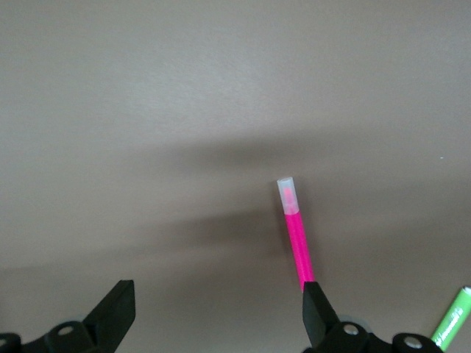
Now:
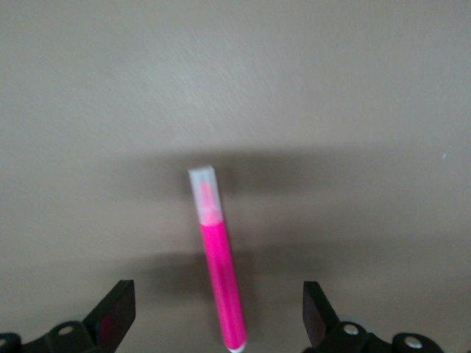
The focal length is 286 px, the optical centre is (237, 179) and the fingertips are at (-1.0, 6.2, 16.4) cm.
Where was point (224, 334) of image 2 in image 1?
[300, 276]
